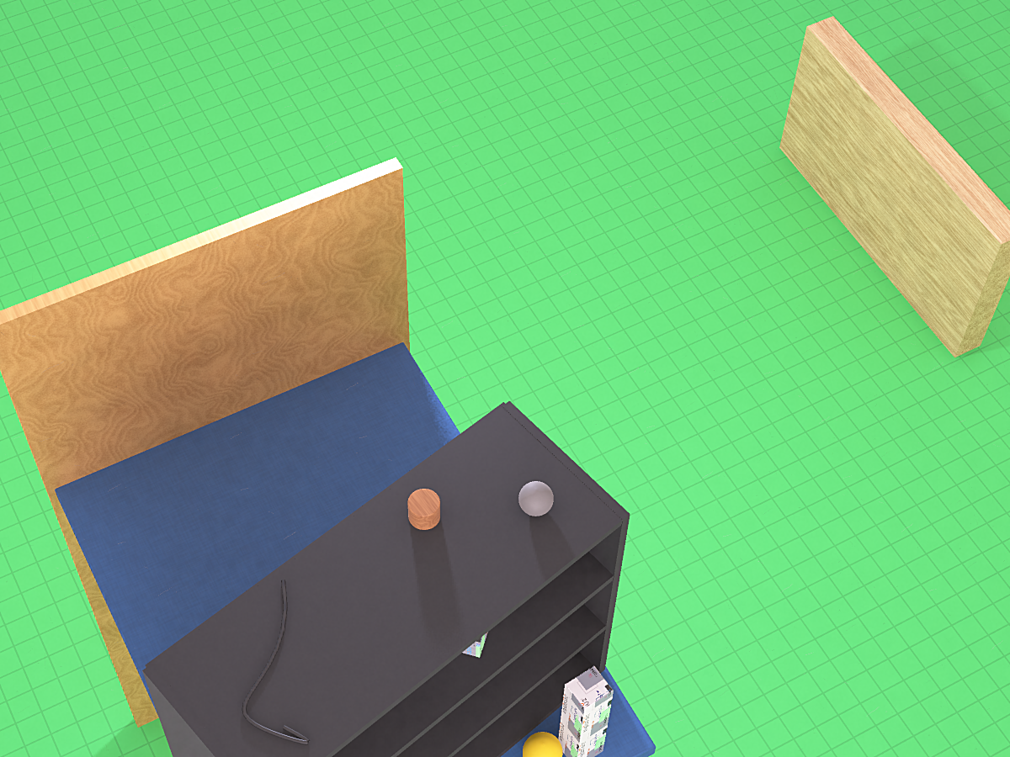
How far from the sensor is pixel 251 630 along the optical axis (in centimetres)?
189.9

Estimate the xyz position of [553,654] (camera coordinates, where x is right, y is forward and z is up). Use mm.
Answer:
(61, 2187, -348)

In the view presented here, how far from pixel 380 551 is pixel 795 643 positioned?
1539 millimetres

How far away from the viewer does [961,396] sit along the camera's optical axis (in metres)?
3.627

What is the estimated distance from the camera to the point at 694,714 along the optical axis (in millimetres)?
3211

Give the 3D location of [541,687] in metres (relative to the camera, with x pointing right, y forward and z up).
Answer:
(0.049, 2.308, -0.411)

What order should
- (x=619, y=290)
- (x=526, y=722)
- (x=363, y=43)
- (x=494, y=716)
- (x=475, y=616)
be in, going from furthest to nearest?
(x=363, y=43)
(x=619, y=290)
(x=526, y=722)
(x=494, y=716)
(x=475, y=616)

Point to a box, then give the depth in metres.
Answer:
(585, 714), 2.118 metres

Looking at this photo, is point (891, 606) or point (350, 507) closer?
point (350, 507)

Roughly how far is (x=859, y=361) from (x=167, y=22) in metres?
1.843

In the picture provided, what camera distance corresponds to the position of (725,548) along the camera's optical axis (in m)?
3.410

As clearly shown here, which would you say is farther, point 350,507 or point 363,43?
point 363,43

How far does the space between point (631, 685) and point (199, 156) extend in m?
1.597

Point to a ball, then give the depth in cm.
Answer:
(535, 498), 195.8 cm

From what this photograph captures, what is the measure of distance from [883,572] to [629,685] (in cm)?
56.0

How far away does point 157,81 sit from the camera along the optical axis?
4085 millimetres

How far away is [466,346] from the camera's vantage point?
12.048 ft

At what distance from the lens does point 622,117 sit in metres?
4.052

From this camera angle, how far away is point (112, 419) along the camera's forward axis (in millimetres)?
2422
